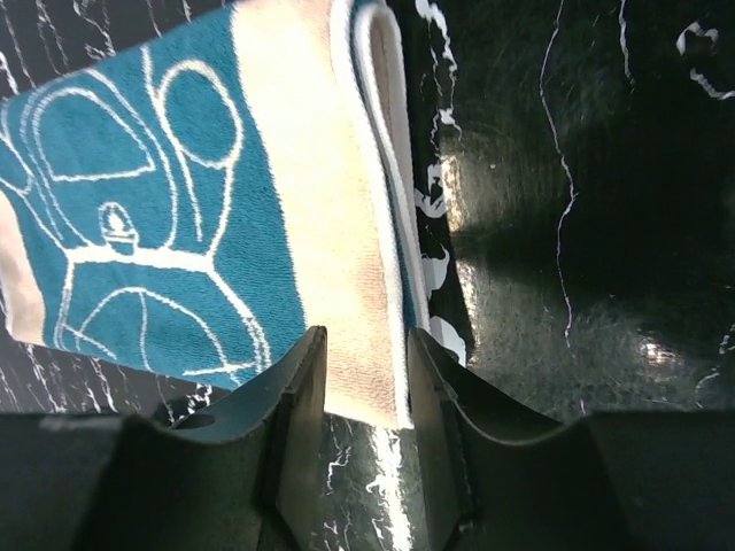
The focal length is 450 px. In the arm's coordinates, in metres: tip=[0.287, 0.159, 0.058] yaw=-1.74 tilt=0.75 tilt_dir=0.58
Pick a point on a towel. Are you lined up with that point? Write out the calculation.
Towel: pixel (208, 201)
Going straight down, the gripper lands at: (394, 318)
Offset right in the image ≈ -0.101 m
Offset up in the image ≈ 0.033 m
Image right, in the arm's axes = (cos(yaw), sin(yaw)) = (cos(-1.74), sin(-1.74)) = (-0.168, -0.986)
Image up, in the arm's axes = (-sin(yaw), cos(yaw)) = (0.986, -0.168)
Move = offset right × image right + offset up × image up = -0.101 × (-0.168, -0.986) + 0.033 × (0.986, -0.168) = (0.050, 0.094) m
Target = tip + move = (0.287, 0.159) + (0.050, 0.094) = (0.337, 0.253) m
Length of the move = √(0.050² + 0.094²) = 0.106 m
Lined up (within 0.02 m)? 0.106 ≥ 0.02, so no
